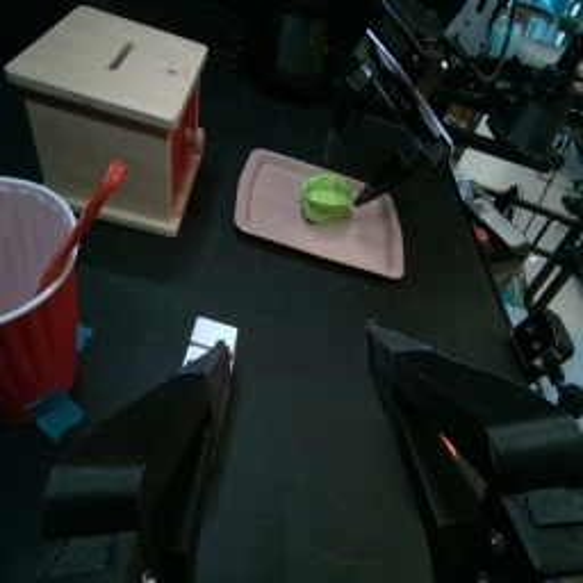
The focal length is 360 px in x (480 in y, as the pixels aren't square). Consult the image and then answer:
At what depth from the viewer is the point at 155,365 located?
32.0 centimetres

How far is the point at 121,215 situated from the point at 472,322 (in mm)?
437

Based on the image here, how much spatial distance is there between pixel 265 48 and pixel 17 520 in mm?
661

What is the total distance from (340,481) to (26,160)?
17.78 inches

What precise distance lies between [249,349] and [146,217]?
17.0cm

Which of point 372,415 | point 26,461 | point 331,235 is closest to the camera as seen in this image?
point 26,461

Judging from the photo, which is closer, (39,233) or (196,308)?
(39,233)

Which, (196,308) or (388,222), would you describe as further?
(388,222)

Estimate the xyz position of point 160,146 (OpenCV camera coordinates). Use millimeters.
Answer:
(-132, -111, 355)

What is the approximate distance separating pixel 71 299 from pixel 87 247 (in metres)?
0.152

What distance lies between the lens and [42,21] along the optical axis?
60.4 centimetres

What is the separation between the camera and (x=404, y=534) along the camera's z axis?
0.292 metres

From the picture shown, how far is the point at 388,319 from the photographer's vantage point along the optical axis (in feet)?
1.392

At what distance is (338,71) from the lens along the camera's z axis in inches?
29.44

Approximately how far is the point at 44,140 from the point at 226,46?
451 mm

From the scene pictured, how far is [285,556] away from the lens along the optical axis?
0.262 metres

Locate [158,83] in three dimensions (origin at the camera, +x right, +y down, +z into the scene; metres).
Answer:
(-0.138, -0.162, 0.363)

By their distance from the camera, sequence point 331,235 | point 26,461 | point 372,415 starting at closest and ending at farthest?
point 26,461 → point 372,415 → point 331,235

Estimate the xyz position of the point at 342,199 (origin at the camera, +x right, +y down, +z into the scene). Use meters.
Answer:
(0.066, -0.094, 0.472)

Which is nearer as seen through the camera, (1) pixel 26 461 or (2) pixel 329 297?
(1) pixel 26 461

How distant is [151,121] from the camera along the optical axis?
33.5cm

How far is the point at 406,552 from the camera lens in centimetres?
28.5

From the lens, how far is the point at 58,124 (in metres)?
0.345
